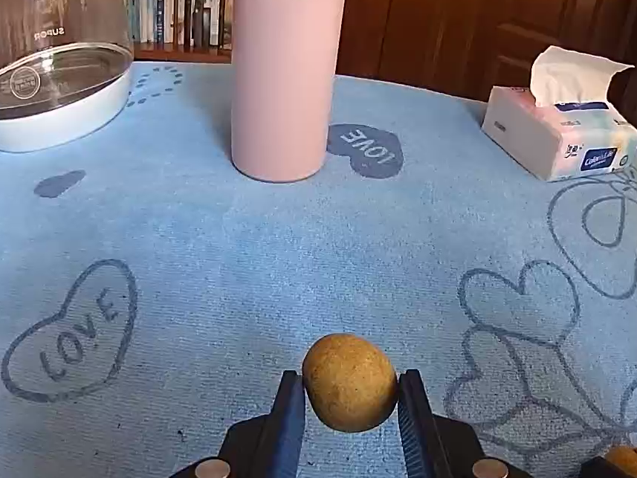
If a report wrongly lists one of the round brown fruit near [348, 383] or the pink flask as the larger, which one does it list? the round brown fruit
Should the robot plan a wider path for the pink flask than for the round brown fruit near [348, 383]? yes
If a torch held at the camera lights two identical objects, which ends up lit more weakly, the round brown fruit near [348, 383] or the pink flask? the pink flask
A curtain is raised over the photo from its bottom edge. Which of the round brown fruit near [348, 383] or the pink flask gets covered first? the round brown fruit
